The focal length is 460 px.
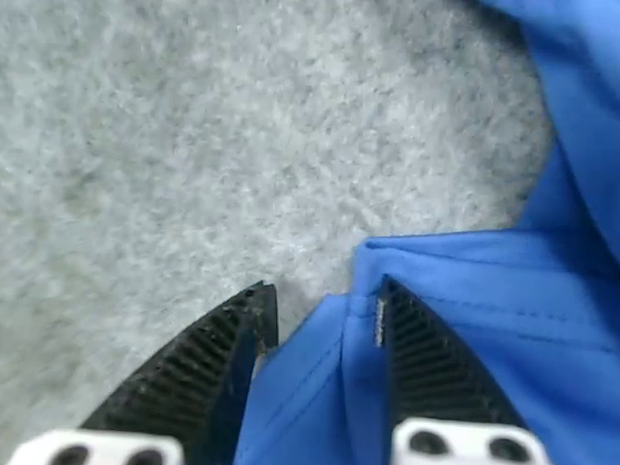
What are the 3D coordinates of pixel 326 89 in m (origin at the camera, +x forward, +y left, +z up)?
(0.129, -0.005, 0.040)

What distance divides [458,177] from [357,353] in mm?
58

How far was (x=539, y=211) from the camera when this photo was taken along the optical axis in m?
0.134

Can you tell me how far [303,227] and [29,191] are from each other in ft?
0.256

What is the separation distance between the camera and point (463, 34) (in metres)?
0.127

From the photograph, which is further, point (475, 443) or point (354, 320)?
point (354, 320)

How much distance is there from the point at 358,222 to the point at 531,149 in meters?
0.053

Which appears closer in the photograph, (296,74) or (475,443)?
(475,443)

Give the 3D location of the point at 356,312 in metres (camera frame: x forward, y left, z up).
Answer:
(0.132, -0.013, -0.022)

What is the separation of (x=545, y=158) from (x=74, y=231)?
13.7 centimetres

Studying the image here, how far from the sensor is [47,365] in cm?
14.0

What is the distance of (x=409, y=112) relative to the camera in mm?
131

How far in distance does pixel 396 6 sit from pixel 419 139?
0.036m

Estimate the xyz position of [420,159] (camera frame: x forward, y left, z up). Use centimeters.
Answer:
(13.5, -3.2, 2.1)

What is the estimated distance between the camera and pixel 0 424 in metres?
0.141

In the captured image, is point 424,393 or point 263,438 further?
point 263,438

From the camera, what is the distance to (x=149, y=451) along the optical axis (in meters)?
0.075

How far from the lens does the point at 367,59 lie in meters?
0.128

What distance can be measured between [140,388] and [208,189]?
59mm

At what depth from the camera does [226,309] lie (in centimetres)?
11.7

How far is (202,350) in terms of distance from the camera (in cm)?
10.4
